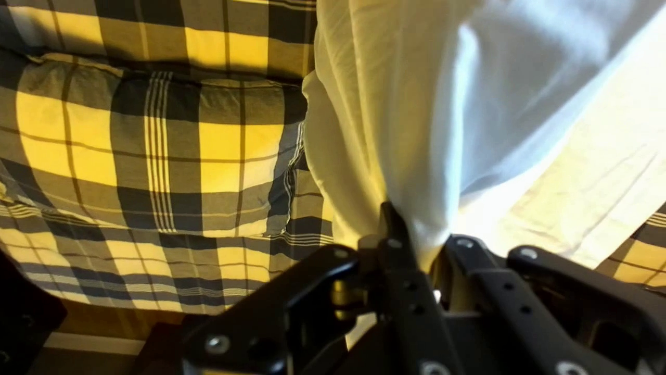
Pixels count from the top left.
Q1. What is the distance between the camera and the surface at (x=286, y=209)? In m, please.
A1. 0.972

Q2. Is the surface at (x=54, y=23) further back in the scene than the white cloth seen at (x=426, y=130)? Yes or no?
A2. yes

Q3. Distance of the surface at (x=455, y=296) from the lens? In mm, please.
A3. 120

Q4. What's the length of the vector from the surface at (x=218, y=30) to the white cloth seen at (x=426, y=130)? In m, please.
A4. 0.705

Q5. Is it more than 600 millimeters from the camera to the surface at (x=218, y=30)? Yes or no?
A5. yes

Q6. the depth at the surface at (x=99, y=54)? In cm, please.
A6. 75.3

